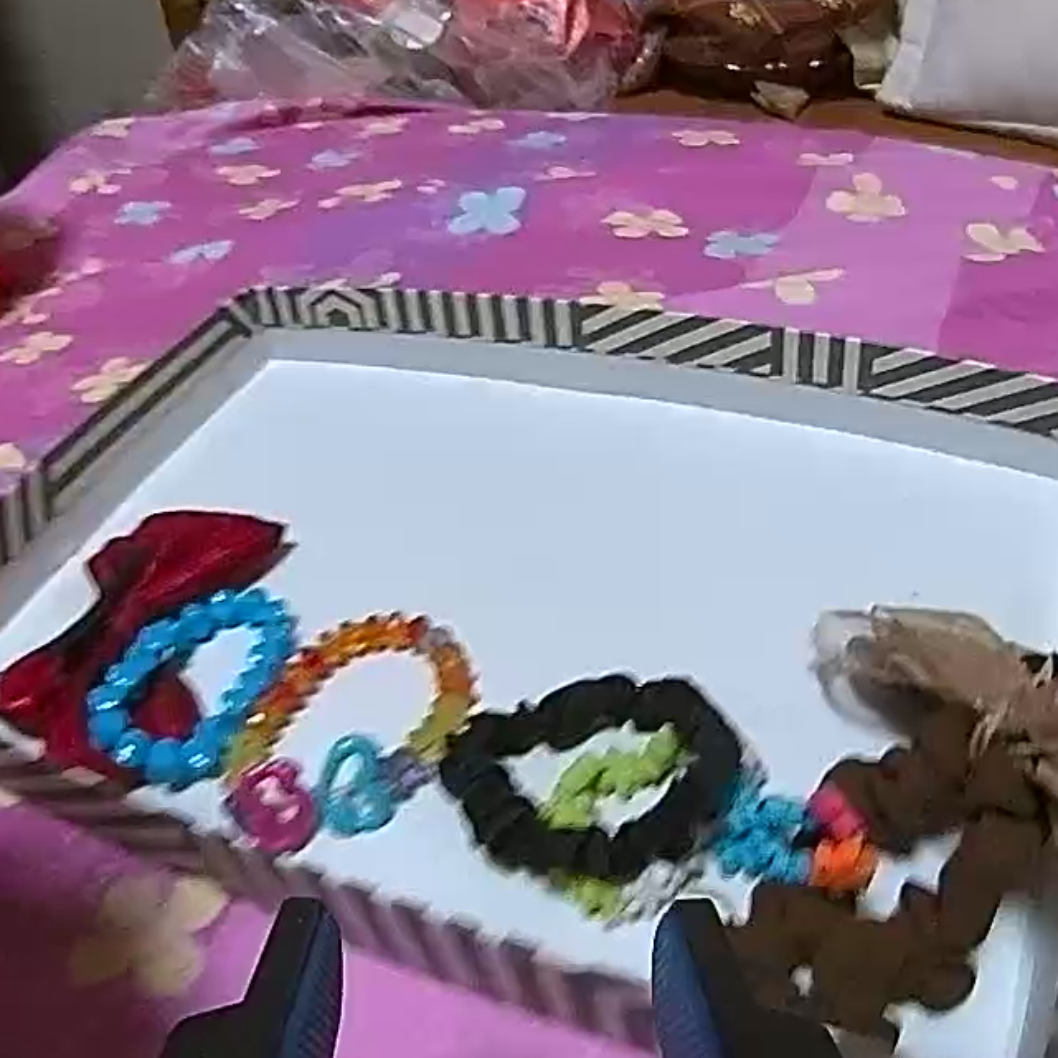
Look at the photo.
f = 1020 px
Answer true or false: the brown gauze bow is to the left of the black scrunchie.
false
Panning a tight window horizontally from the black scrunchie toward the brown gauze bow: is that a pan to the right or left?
right
